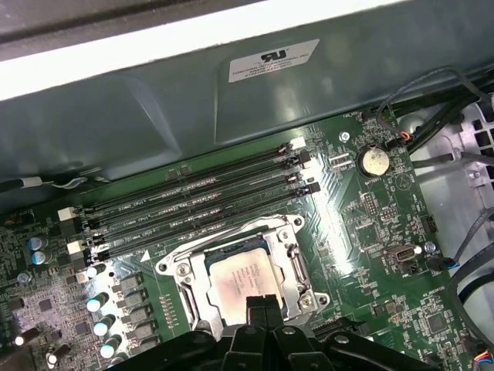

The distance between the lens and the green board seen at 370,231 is 0.217m.
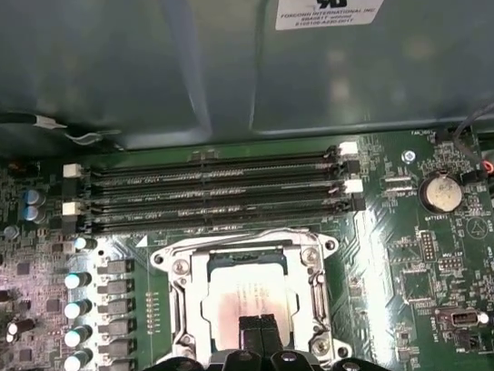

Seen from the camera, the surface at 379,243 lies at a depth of 0.202m.
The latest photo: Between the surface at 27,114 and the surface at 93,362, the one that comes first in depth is the surface at 27,114.
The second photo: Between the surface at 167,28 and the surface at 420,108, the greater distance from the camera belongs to the surface at 420,108.
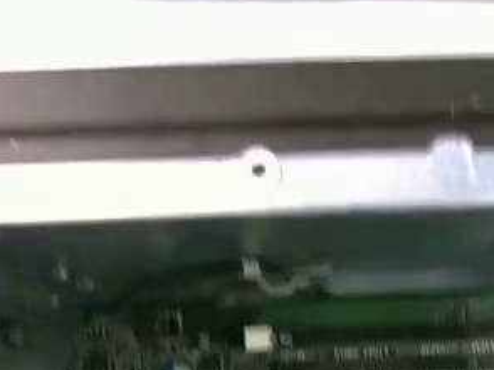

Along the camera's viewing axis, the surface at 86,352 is 0.222m out.
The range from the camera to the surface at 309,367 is 0.213m.
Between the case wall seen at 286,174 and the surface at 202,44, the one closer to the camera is the case wall seen at 286,174.
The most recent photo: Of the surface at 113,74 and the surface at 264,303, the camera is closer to the surface at 113,74.
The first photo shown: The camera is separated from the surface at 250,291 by 0.196m.
